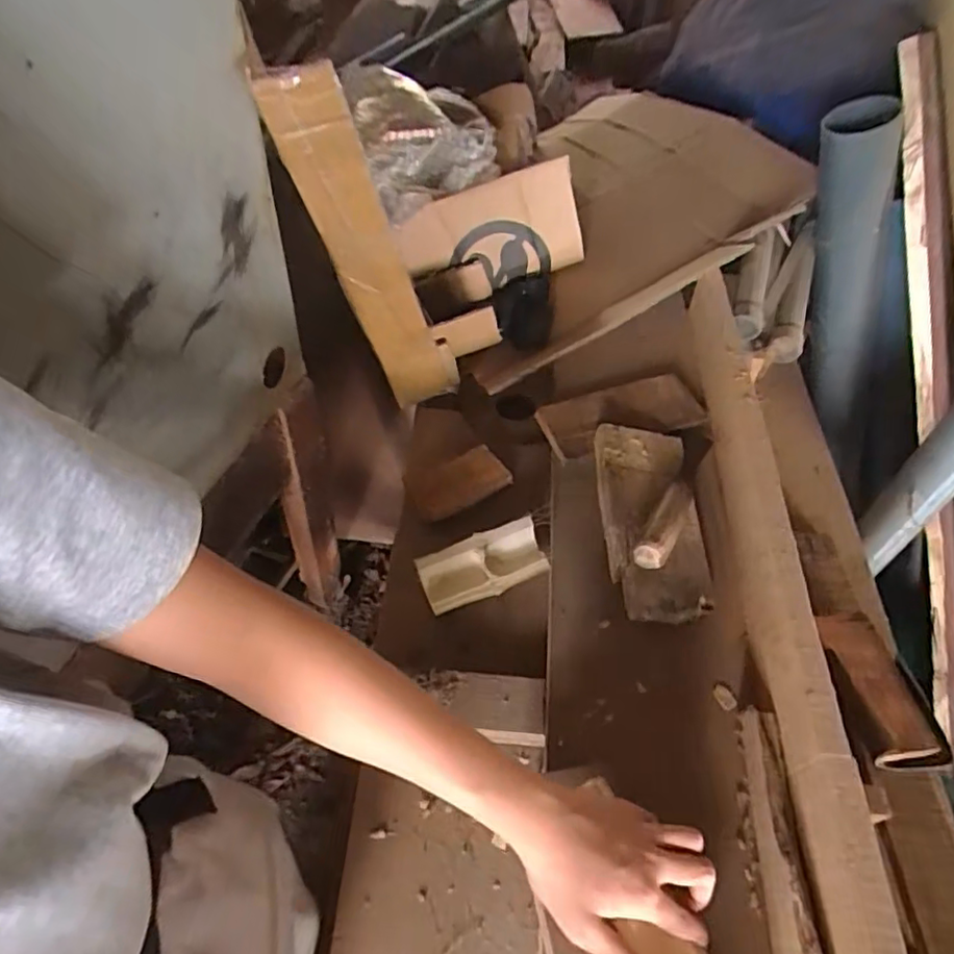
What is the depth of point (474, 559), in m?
0.63
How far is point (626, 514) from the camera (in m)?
0.59
